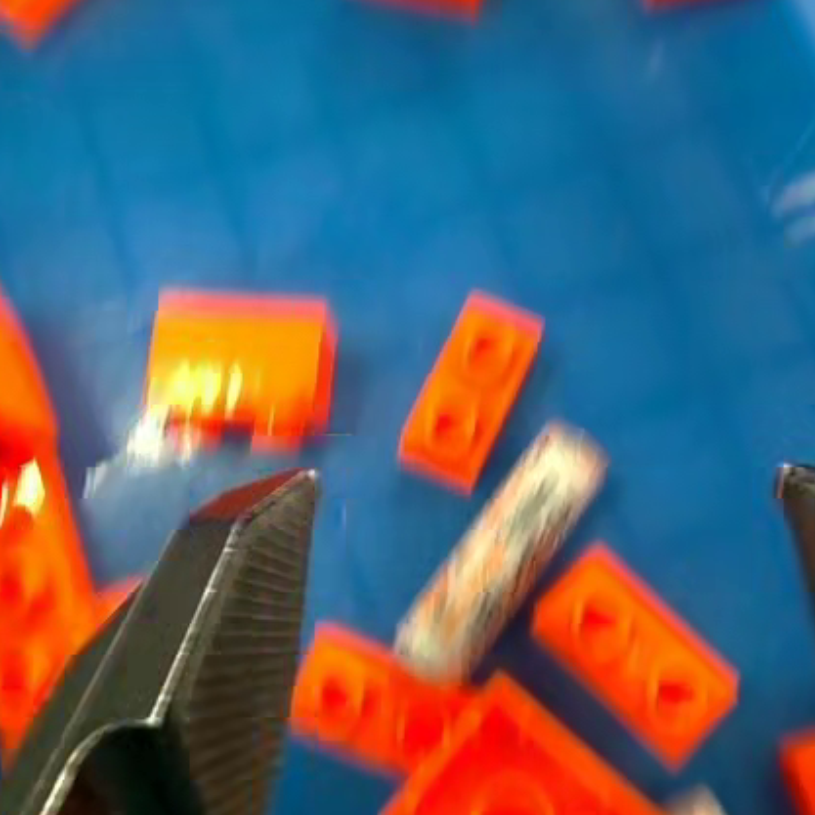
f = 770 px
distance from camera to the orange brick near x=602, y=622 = 13.4 cm
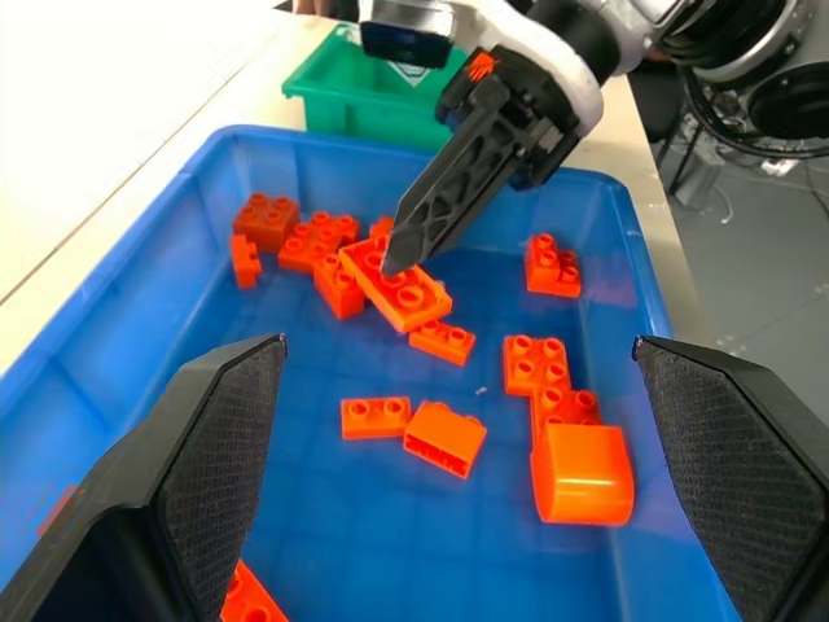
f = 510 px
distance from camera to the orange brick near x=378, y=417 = 22.5 cm
